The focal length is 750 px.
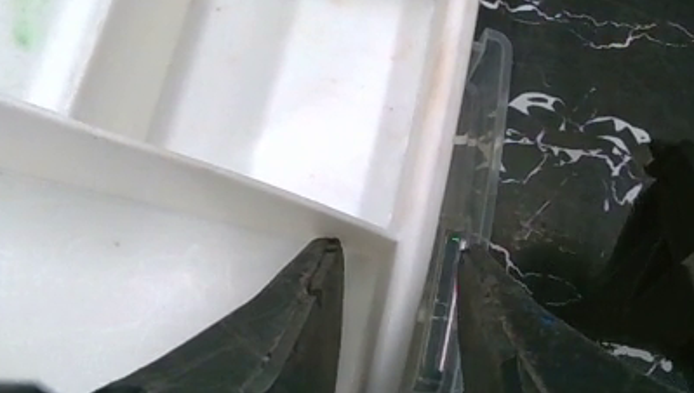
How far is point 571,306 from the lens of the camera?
0.36 meters

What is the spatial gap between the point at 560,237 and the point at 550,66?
0.09m

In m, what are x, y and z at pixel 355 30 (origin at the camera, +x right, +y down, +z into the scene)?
(0.003, -0.043, 0.193)

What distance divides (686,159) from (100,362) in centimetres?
19.1

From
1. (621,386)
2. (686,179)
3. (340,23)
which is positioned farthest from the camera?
(686,179)

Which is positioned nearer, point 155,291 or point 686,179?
point 155,291

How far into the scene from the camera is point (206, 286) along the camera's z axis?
166mm

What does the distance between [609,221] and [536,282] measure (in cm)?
5.1

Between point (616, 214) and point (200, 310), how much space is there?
0.27 meters

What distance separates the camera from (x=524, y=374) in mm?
81

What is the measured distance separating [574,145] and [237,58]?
24.3cm

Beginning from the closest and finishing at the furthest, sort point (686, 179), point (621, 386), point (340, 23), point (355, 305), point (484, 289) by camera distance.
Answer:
point (621, 386) → point (484, 289) → point (355, 305) → point (340, 23) → point (686, 179)

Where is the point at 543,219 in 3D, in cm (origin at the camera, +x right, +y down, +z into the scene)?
(9.9, 1.2, 37.3)

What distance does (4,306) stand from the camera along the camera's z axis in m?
0.17

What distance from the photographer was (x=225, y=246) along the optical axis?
0.17 m

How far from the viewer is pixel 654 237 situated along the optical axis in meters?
0.28

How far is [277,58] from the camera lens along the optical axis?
192mm

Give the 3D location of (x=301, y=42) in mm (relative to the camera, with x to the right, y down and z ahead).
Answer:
(-11, -40, 193)

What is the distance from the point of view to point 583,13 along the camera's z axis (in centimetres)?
40.4

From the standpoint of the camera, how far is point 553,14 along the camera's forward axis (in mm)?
402

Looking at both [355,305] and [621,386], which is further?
[355,305]
